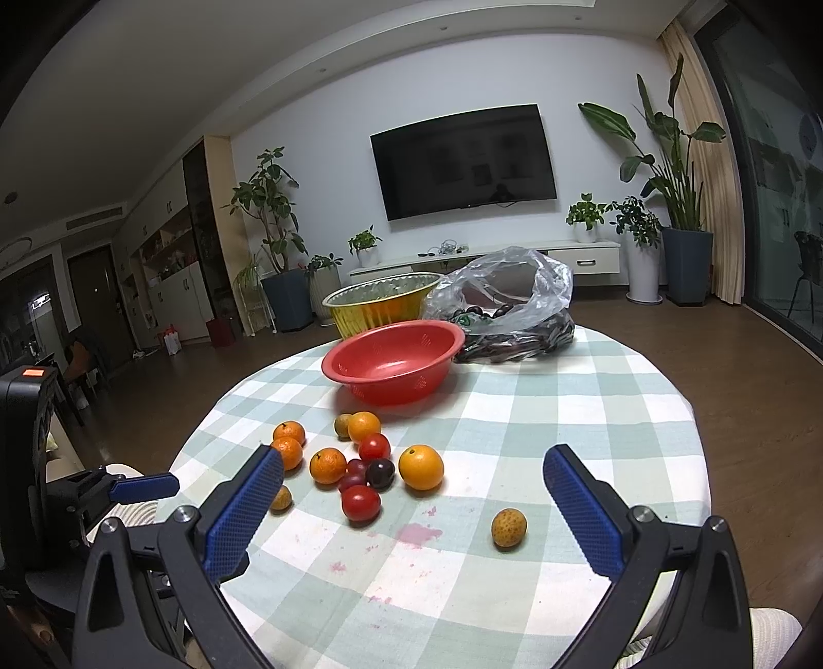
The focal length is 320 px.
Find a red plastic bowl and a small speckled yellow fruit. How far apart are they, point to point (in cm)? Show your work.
Red plastic bowl: at (404, 374), depth ~ 34.1 cm
Small speckled yellow fruit: at (510, 523), depth ~ 18.5 cm
Difference in the image plane ~ 11.9 cm
Depth difference = 34.1 - 18.5 = 15.6 cm
Straight-line distance = sqrt(difference in the image plane**2 + depth difference**2) = sqrt(11.9**2 + 15.6**2) = 19.6 cm
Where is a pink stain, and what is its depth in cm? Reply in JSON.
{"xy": [412, 532], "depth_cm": 21.6}
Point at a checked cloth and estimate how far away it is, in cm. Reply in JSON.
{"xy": [418, 588], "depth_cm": 16.8}
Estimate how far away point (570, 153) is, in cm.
178.7
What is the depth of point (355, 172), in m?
2.34
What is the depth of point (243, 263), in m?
2.87
